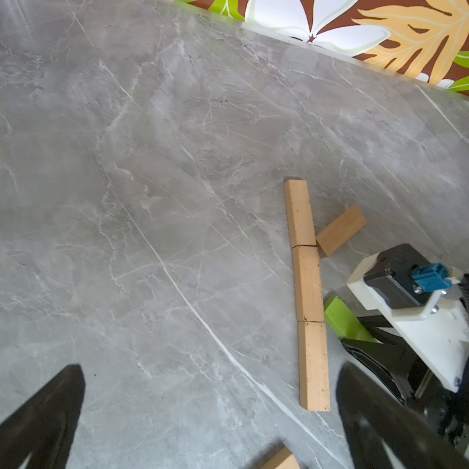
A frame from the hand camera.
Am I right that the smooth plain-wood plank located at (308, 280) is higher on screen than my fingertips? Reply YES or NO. YES.
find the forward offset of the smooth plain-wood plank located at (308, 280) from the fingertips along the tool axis The smooth plain-wood plank located at (308, 280) lies ahead of the gripper tips, along the gripper axis, by 0.168 m.
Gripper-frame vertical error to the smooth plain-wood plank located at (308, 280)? The TCP, moving up or down in the gripper frame to center on the smooth plain-wood plank located at (308, 280), needs to go 0.084 m down.
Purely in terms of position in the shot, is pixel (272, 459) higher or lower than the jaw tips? In the shot, pixel (272, 459) appears lower than the jaw tips.
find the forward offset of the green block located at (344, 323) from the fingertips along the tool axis The green block located at (344, 323) lies ahead of the gripper tips, along the gripper axis, by 0.146 m.
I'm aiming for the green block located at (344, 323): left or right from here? Relative to the end effector, the green block located at (344, 323) falls on the right.
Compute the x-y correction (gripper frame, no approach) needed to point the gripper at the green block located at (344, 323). To line the gripper up with the green block located at (344, 323) in its own frame, it should move 0.145 m right and 0.121 m down.
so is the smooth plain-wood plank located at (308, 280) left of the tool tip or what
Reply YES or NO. NO
